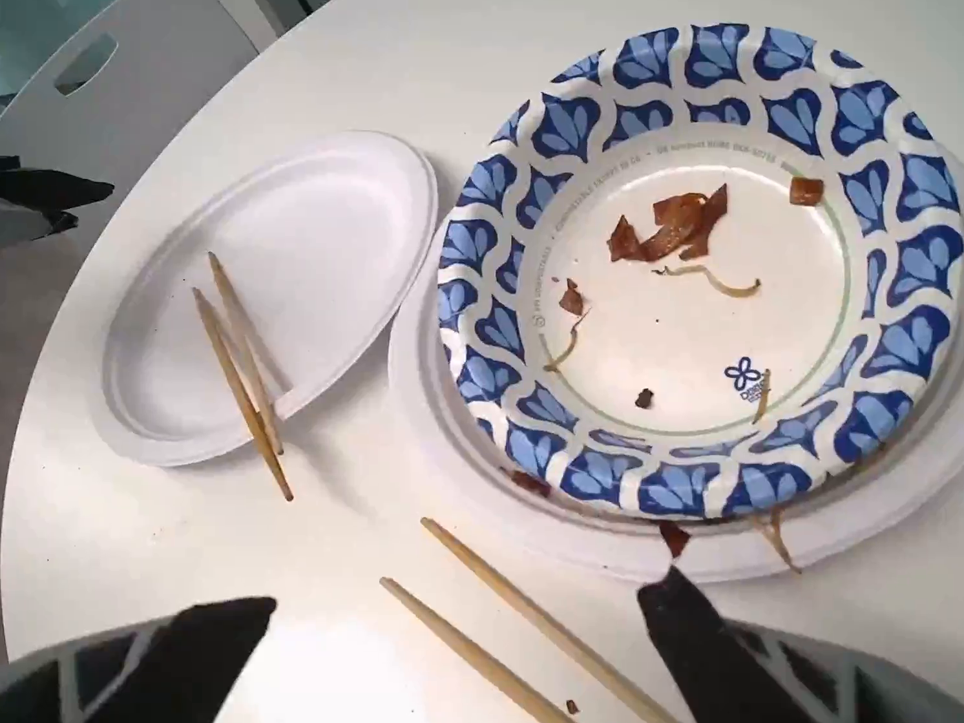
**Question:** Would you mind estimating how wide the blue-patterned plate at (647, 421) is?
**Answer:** Around 17.7cm

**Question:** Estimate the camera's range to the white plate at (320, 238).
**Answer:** Around 39.7cm

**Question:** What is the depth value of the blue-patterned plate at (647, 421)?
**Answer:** Around 24.1cm

